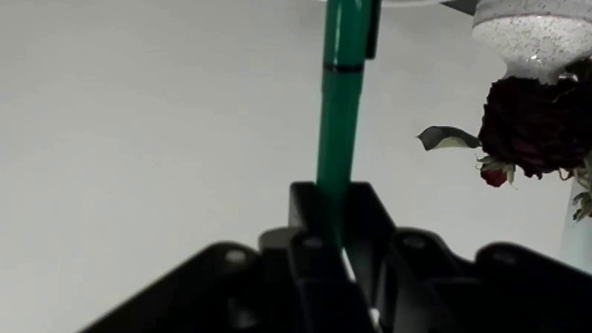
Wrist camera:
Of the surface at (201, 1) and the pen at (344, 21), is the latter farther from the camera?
No.

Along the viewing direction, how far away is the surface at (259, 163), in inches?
20.1 inches.

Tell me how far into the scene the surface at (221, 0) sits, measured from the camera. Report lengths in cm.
46.7 centimeters.

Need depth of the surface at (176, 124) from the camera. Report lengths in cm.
46.9 centimeters.

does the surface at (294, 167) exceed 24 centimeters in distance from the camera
Yes.

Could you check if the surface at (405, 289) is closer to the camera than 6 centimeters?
No.

